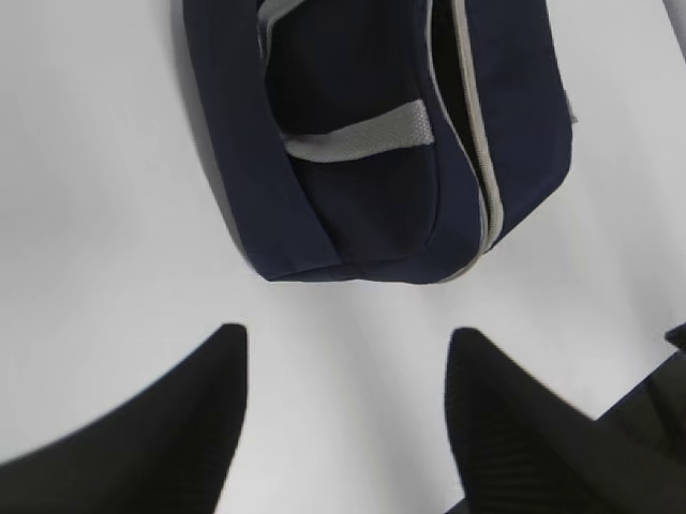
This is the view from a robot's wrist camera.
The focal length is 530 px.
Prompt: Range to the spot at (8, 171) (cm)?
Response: Its depth is about 36 cm.

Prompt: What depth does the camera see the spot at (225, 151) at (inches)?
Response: Roughly 15 in.

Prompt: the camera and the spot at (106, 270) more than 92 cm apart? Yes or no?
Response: No

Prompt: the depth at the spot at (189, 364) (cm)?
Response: It's 9 cm away.

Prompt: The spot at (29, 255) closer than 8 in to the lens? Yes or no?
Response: No

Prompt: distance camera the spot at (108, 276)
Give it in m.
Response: It's about 0.38 m away.

